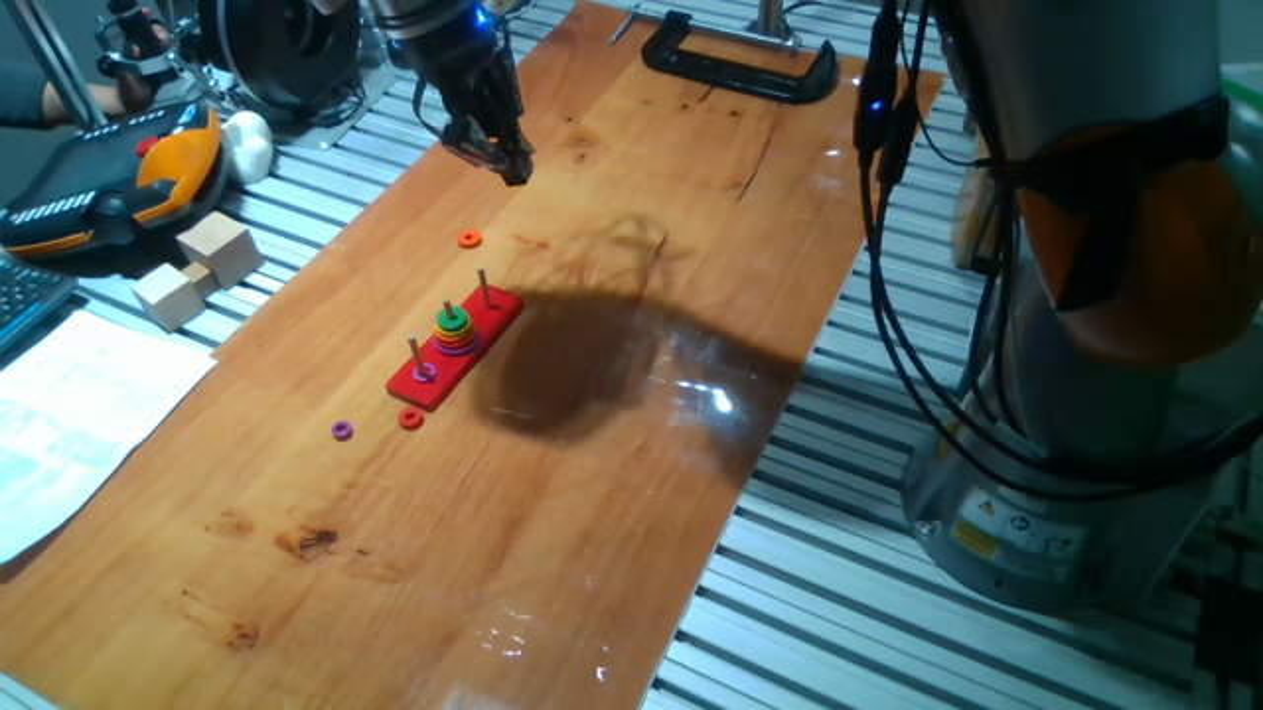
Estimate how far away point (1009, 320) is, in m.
0.699
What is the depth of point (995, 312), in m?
0.717
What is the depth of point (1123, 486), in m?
0.671
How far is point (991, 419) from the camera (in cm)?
69.4
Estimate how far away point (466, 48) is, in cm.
72.5
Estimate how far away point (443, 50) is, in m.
0.719
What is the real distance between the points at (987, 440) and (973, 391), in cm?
4.0
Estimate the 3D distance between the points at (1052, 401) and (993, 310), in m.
0.091
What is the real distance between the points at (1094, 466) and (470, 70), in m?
0.567
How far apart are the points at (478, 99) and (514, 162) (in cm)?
7.5
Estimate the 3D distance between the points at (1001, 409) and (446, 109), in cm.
50.4
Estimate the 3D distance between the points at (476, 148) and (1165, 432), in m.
0.578
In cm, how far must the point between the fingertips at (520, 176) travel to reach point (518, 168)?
2.4
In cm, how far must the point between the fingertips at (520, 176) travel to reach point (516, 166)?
2.6
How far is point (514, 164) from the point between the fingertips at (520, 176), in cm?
2.8
